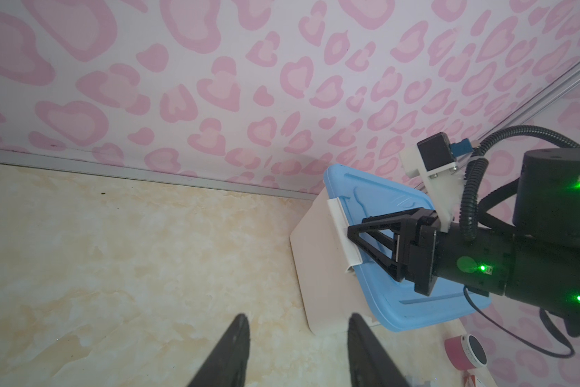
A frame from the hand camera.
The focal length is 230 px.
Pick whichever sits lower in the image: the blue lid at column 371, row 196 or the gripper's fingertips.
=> The gripper's fingertips
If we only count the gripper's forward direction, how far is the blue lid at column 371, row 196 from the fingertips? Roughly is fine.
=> ~30 centimetres
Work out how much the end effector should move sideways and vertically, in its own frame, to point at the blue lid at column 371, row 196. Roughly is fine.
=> Right by 13 centimetres, then down by 10 centimetres
